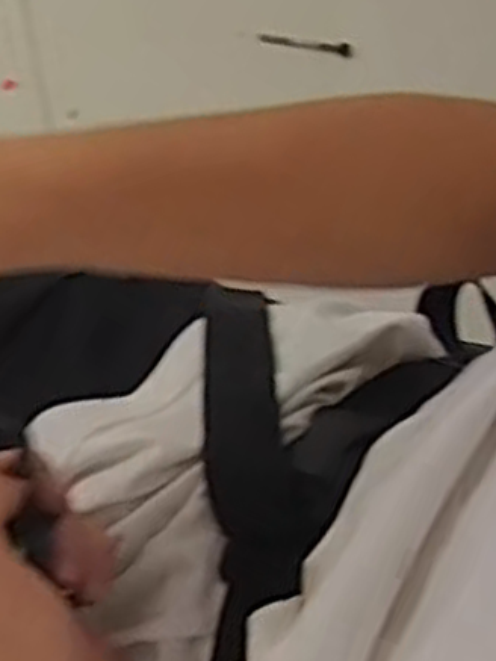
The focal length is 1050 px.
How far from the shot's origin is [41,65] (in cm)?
128.6

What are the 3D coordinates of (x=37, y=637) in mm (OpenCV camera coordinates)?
(-62, 90, 336)

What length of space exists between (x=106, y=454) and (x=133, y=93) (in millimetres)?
912

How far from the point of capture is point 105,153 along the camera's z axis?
0.32 meters

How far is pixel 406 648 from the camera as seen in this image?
0.33 meters

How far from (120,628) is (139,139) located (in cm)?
18.6

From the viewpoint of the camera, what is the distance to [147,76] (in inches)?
49.79

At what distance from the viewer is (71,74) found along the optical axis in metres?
1.28

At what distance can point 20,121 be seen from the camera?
1.28 meters

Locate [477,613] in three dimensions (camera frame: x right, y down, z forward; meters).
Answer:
(0.065, 0.078, 0.310)

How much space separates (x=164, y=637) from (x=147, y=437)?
0.07 metres

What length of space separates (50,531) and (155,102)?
3.117 ft

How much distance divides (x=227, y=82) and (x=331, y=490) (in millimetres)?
931

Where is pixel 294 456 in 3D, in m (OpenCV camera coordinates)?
(0.018, 0.047, 0.420)

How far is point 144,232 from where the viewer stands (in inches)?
13.13

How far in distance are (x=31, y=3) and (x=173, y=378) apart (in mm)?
974

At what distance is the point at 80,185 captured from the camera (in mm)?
312

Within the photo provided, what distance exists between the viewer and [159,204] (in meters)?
0.33
